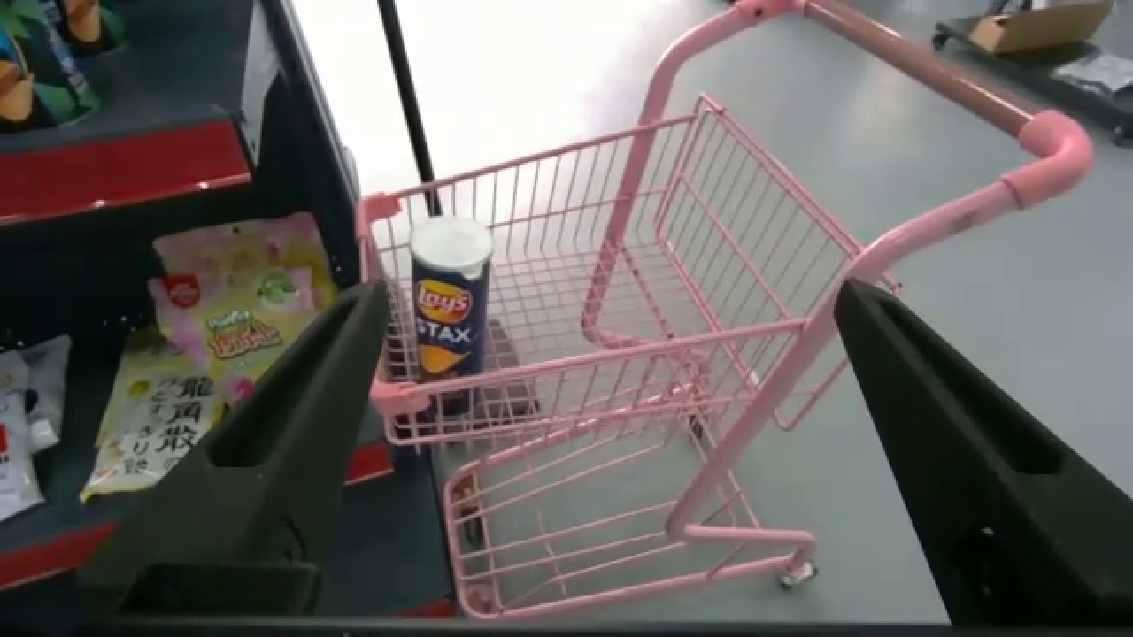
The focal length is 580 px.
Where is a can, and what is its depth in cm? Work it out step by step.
Location: (450, 239)
Edge pixels: (413, 299), (487, 299)
Size in pixels = 487 - 413 = 74 px
Physical size: about 6.2 cm
Distance from the camera = focal length * physical size / size in pixels = 580 * 6.2 / 74 = 48.6 cm
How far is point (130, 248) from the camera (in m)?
0.742
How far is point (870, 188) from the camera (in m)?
2.132
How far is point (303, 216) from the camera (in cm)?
68.8
